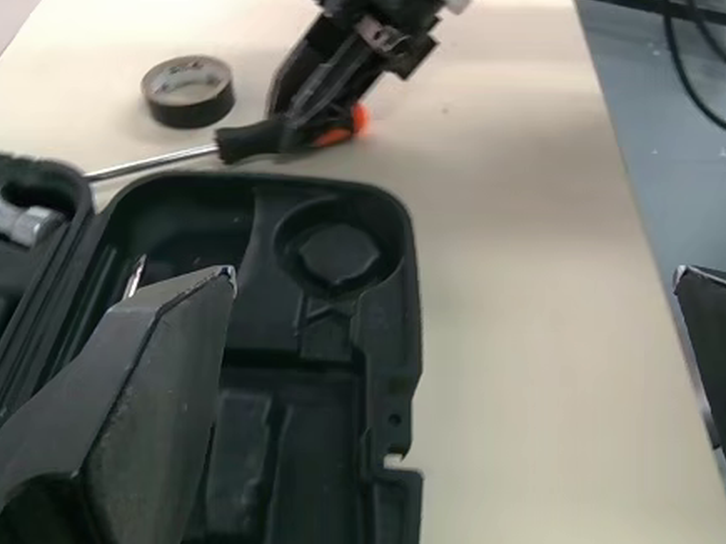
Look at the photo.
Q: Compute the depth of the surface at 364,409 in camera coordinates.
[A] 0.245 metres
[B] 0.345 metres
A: A
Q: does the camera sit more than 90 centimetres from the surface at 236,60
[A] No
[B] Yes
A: A
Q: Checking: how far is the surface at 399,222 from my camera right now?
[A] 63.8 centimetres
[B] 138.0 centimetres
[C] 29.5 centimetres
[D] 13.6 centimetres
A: C
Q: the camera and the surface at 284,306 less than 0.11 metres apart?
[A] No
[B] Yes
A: A
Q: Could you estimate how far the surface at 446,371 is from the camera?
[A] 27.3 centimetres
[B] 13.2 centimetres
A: A
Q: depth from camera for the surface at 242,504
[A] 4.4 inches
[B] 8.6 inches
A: B
